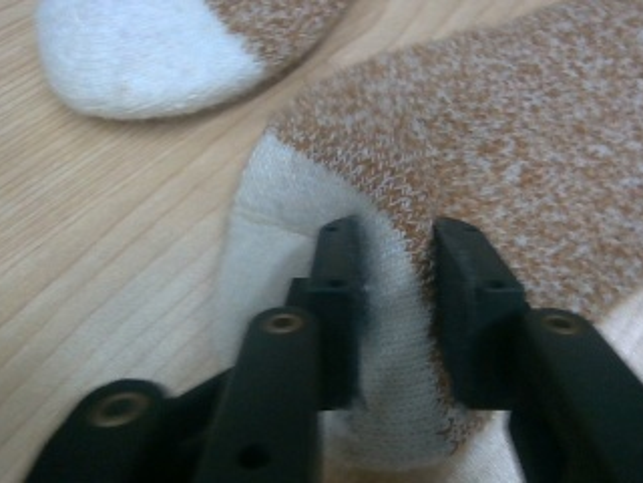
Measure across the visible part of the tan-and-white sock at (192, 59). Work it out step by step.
Actual size ≈ 7.2 cm
Opposite edges: (43, 59), (298, 59)
Apparent size = 298 - 43 = 255 px
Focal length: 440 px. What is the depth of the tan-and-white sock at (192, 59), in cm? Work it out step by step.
Depth = focal length * actual size / apparent size = 440 * 7.2 / 255 = 12.4 cm
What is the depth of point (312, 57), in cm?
14.1
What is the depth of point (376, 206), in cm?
10.0
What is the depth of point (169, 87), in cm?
12.0
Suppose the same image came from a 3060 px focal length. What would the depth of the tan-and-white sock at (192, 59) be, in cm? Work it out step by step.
Depth = focal length * actual size / apparent size = 3060 * 7.2 / 255 = 86.4 cm
